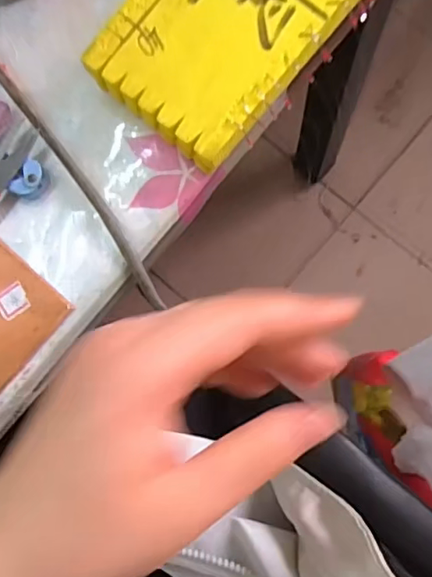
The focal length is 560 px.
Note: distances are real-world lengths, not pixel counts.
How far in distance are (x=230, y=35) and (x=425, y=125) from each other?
2.626 feet

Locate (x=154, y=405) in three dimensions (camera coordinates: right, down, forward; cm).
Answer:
(-1.9, 3.6, 16.9)

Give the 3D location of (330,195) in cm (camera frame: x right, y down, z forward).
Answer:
(19.3, -15.4, 96.7)

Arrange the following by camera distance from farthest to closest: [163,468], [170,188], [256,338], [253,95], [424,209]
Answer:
[424,209], [170,188], [253,95], [256,338], [163,468]

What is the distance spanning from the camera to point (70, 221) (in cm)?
28.4

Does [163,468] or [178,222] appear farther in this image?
[178,222]

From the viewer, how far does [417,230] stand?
94.1 centimetres

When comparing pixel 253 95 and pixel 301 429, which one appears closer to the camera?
pixel 301 429

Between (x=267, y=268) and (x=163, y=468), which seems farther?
(x=267, y=268)

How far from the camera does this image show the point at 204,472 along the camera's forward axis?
17.1 centimetres

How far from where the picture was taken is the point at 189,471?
16.9 cm

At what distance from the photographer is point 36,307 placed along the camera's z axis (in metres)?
0.28

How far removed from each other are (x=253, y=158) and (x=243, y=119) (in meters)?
0.68

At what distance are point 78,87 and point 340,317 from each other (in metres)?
0.19

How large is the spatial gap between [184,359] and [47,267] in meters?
0.13

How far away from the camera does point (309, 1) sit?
265 millimetres

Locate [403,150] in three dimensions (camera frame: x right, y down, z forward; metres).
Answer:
(0.315, -0.228, 0.968)

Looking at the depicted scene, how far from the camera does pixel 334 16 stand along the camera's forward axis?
0.867ft

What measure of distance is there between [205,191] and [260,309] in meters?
0.12

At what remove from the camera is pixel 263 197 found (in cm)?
94.8

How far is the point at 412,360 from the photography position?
46.0cm

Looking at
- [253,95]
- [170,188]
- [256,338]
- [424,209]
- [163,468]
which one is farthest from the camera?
[424,209]

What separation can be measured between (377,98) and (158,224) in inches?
32.13
